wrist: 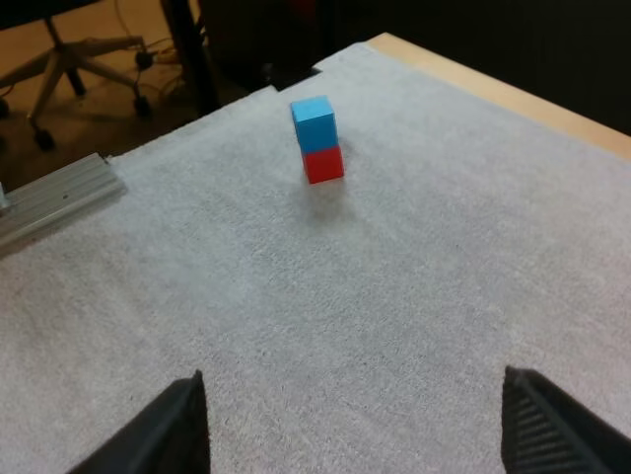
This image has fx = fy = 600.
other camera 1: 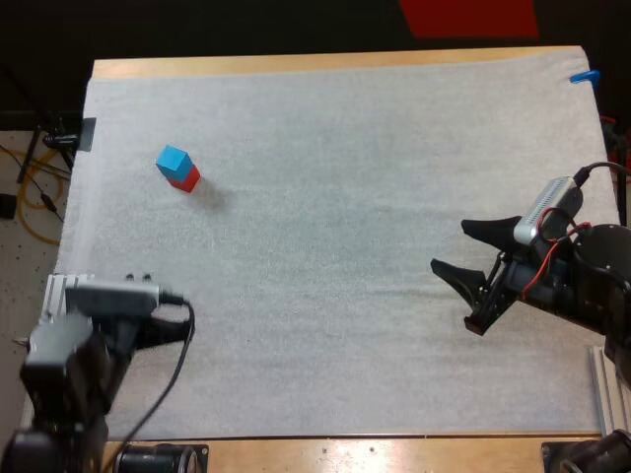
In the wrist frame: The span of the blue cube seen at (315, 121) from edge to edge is 0.039 m.
